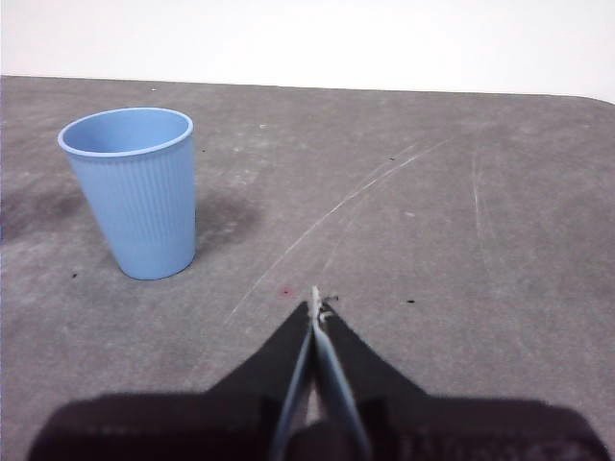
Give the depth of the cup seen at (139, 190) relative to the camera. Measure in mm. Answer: 270 millimetres
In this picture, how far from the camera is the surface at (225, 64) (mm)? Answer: 726 millimetres
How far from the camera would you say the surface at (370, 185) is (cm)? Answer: 44.8 centimetres
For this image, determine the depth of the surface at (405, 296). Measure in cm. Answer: 31.1 centimetres
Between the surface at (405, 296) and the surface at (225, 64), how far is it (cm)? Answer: 56.8 centimetres
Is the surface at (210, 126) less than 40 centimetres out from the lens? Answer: No
